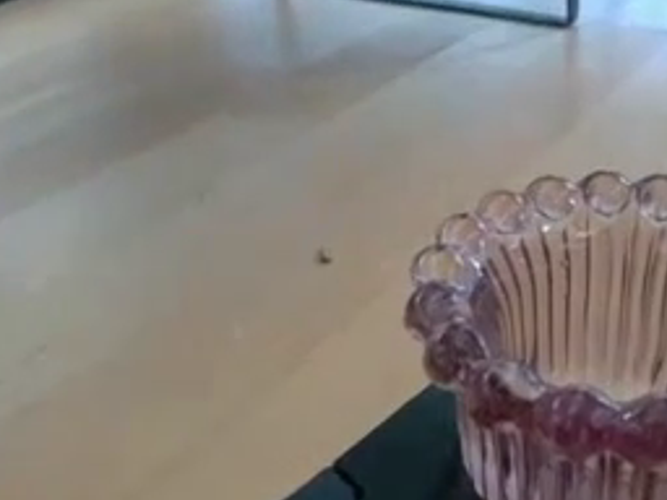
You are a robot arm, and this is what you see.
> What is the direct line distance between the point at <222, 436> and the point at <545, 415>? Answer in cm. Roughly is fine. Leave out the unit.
14
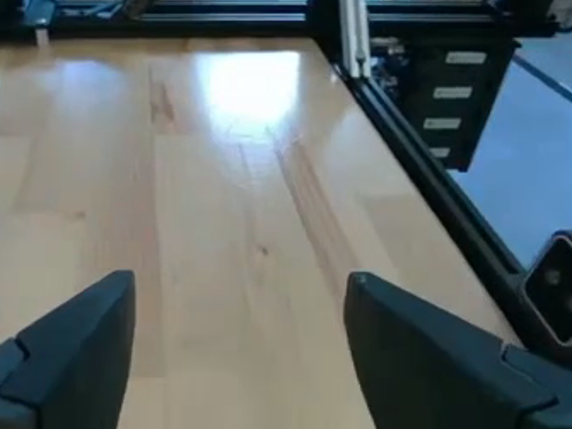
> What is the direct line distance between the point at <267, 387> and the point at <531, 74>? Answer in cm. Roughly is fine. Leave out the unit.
300
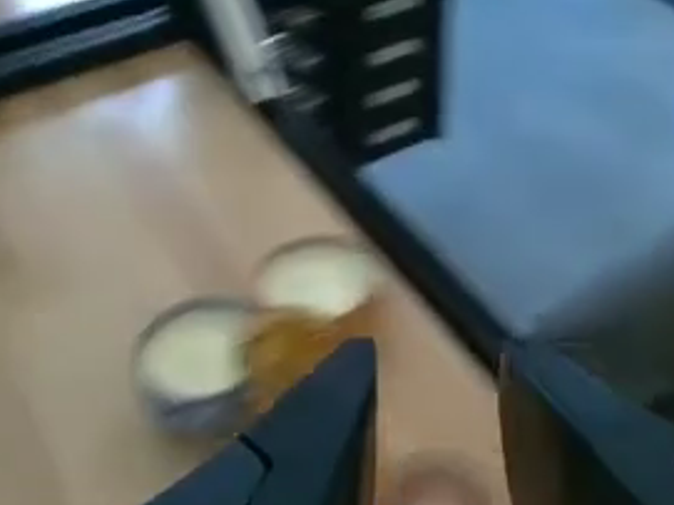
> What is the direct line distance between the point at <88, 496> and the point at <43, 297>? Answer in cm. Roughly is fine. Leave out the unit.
13
